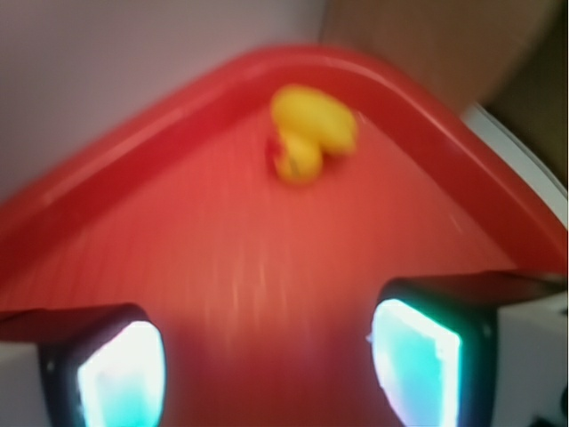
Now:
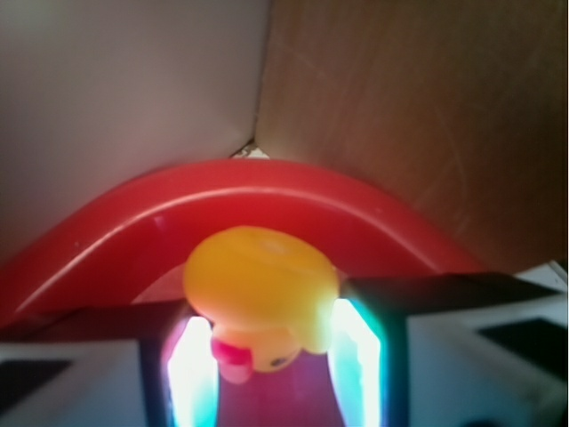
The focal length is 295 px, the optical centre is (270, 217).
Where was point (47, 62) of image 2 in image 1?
out of view
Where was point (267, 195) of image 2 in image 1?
[326, 65]
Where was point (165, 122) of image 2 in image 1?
[275, 22]
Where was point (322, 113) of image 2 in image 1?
[361, 22]
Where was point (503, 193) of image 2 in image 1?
[453, 56]
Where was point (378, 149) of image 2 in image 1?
[391, 40]
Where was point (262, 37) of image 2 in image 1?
out of view
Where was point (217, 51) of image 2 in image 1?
out of view
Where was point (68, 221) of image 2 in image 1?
[223, 68]
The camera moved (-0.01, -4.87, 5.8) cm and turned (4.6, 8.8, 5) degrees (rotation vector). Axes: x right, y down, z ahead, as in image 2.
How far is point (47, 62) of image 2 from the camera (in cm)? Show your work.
Same point in image 1: out of view, so can't triangulate
Depth ~ 3.9 cm
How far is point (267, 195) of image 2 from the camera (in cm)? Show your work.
Same point in image 1: (326, 65)
Lens distortion: small
Without the rotation = (326, 65) rotated by (-4.6, -8.8, -5) degrees = (267, 94)
Disparity in y = 94 - 195 = -101 px
Pixels from centre = 94 - 217 = -123 px
Depth = (focal length * move down - pixels from centre * move ahead) / disparity = (295 * (-4.87) - (-123) * 5.8) / (-101) = (-1436.65 - (-713.4)) / (-101) = -723.25 / (-101) = 7.2 cm
